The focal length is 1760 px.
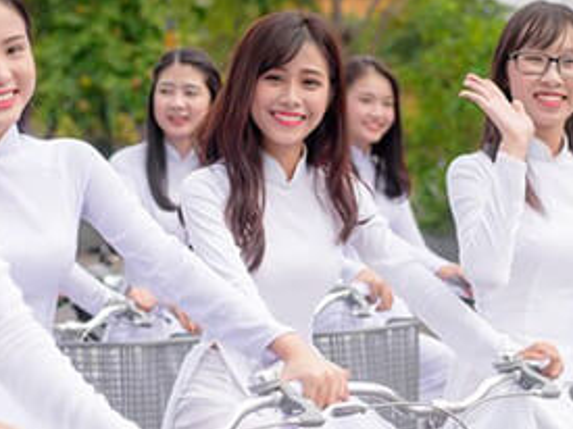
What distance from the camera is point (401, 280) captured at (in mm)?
4895

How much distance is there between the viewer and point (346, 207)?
495 centimetres

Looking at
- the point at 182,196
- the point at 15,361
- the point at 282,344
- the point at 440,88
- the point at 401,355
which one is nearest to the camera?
the point at 15,361

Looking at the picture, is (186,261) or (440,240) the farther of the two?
(440,240)

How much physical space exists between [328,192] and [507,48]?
64 cm

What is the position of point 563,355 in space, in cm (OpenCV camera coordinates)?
(75, 38, 473)

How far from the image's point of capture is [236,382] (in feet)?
14.6

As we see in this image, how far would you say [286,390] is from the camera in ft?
11.2

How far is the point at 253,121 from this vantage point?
15.9 feet

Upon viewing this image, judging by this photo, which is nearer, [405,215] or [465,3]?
[405,215]

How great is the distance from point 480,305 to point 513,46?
0.72 m

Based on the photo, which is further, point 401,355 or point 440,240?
point 440,240

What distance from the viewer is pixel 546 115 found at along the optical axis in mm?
4811

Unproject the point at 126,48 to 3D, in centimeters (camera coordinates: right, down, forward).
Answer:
(-151, -156, 1650)

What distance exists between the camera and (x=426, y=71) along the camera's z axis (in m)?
14.2

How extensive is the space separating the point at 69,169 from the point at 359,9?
16307 mm

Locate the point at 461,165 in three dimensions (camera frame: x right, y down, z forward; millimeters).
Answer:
(474, -133, 4752)

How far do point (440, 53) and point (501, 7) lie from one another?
0.84 metres

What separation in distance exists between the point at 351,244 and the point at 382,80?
96.5 inches

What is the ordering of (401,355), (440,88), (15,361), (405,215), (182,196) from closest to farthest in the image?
(15,361), (182,196), (401,355), (405,215), (440,88)

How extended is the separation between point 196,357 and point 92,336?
2266mm

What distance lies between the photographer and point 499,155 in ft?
14.6

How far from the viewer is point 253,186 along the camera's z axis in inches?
189
